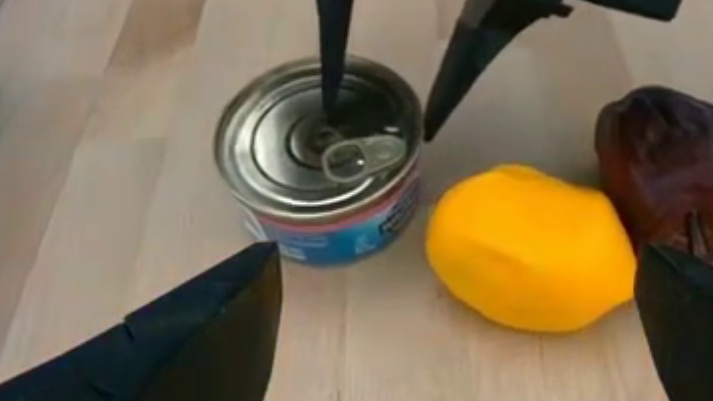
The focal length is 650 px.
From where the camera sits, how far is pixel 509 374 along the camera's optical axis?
0.24m

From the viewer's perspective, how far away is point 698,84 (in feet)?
1.06

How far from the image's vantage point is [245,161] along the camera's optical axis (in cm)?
26.7

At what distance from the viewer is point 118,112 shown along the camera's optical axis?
0.35m

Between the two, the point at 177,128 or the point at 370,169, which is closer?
the point at 370,169

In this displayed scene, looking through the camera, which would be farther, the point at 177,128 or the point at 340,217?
the point at 177,128

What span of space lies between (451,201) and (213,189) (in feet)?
0.40

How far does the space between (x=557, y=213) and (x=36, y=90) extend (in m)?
0.29

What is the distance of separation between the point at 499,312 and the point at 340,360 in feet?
0.21

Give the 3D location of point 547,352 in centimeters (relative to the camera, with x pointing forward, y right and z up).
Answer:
(24.9, 7.4, -5.9)

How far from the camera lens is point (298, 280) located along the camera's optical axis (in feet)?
0.91

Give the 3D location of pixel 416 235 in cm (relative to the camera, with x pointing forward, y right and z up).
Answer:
(28.5, 2.7, -1.5)

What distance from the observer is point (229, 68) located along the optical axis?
0.36 m

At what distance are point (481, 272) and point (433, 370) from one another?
0.04 m

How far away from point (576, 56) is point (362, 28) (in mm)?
123

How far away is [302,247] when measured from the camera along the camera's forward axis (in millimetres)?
269

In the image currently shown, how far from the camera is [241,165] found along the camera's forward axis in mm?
266

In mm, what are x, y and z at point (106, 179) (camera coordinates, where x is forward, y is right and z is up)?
(319, -121, 11)

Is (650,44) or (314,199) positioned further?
(650,44)

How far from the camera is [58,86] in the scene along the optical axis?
0.36 meters

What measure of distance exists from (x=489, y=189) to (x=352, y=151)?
5.8 centimetres
